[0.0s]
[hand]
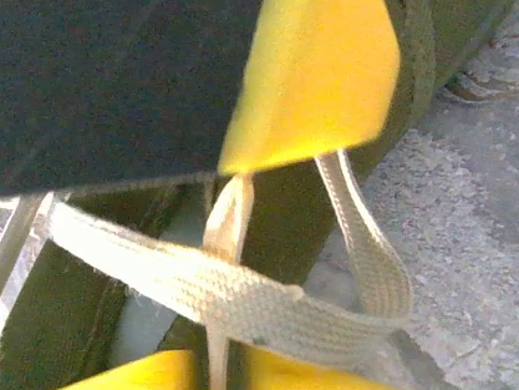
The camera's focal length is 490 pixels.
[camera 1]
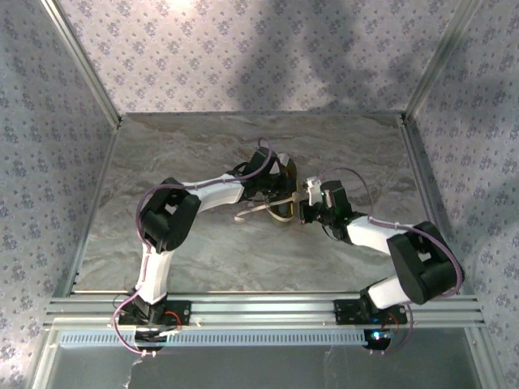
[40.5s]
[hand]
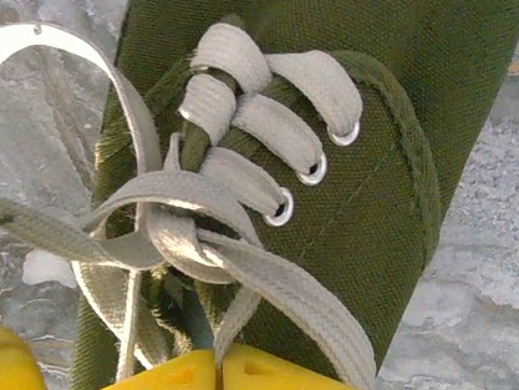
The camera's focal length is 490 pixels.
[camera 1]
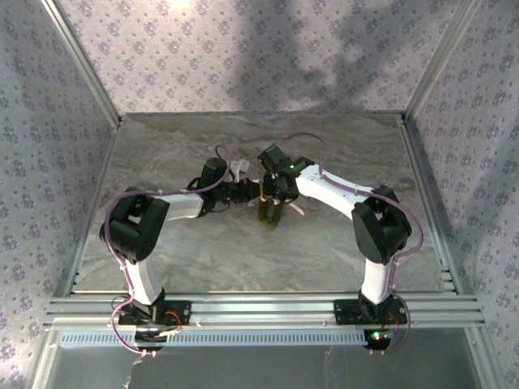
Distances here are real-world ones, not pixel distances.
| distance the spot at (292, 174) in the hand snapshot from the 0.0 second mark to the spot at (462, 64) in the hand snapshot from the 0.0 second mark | 6.1cm |
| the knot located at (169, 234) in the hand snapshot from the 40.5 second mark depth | 8.3cm |
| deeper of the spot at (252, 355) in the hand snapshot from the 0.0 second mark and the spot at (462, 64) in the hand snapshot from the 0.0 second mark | the spot at (462, 64) in the hand snapshot from the 0.0 second mark |
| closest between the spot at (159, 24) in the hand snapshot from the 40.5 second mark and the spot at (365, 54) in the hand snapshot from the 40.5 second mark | the spot at (365, 54) in the hand snapshot from the 40.5 second mark |
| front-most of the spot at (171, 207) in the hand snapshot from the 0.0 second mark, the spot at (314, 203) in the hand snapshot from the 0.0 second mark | the spot at (314, 203) in the hand snapshot from the 0.0 second mark |
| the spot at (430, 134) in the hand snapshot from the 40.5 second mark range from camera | 11.5cm |
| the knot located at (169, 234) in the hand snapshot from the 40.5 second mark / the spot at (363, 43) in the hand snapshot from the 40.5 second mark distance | 6.1cm |
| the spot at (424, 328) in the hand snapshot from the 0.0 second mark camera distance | 13.9cm |
